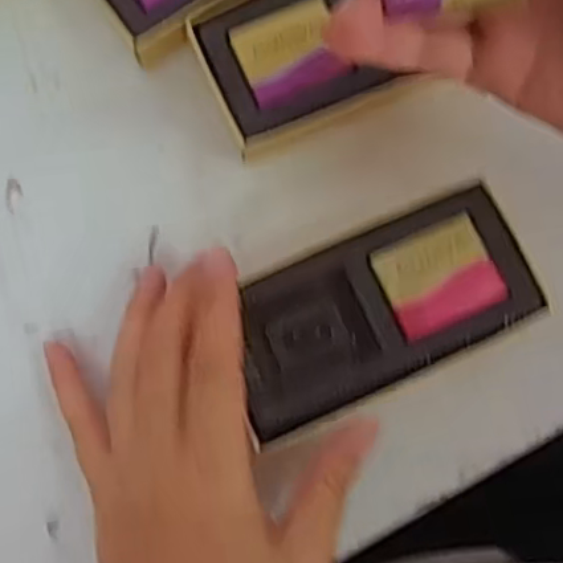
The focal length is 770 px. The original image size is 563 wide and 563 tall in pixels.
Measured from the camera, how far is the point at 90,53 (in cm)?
30.9

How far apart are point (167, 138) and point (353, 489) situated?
0.490ft

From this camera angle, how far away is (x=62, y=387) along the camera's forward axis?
0.29 m

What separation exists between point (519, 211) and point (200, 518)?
0.16 meters

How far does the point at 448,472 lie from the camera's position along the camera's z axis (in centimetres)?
30.8

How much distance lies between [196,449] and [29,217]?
0.12 meters

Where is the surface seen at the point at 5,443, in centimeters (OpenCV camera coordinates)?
(-10.8, 6.1, 30.5)

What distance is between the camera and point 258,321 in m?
0.28

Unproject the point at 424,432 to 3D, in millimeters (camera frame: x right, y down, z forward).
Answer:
(53, 54, 302)

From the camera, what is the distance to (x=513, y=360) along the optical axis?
0.31 metres

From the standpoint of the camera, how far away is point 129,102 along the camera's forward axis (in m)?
0.31

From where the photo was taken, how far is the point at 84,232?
30.9 centimetres

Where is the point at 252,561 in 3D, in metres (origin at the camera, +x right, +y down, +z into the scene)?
(-0.010, 0.083, 0.249)

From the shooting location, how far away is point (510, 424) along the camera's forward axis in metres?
0.31

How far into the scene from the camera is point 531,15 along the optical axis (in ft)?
0.66
